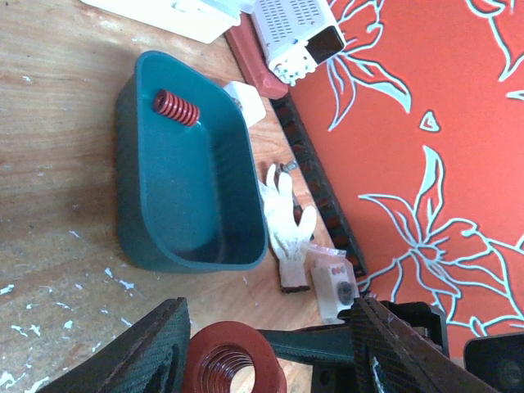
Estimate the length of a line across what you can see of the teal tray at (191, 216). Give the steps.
Actual size ≈ 16.3 cm
Edge pixels: (116, 162), (253, 161)
Apparent size = √((253 − 116)² + (162 − 161)²) = 137 px
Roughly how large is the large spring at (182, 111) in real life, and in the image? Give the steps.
Actual size ≈ 5.9 cm
Edge pixels: (155, 98), (198, 119)
Apparent size = √((198 − 155)² + (119 − 98)²) = 48 px
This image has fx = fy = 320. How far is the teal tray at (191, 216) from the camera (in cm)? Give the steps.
Distance = focal length × actual size ÷ apparent size = 320 × 16.3 ÷ 137 = 38.1 cm
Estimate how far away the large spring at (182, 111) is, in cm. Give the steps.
Distance = focal length × actual size ÷ apparent size = 320 × 5.9 ÷ 48 = 39.3 cm
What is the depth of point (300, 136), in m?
0.715
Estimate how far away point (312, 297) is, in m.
0.527
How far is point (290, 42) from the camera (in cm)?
59.0
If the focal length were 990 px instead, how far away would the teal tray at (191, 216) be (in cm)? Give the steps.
Distance = focal length × actual size ÷ apparent size = 990 × 16.3 ÷ 137 = 117.8 cm
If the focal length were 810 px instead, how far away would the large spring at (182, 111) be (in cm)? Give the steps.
Distance = focal length × actual size ÷ apparent size = 810 × 5.9 ÷ 48 = 99.6 cm
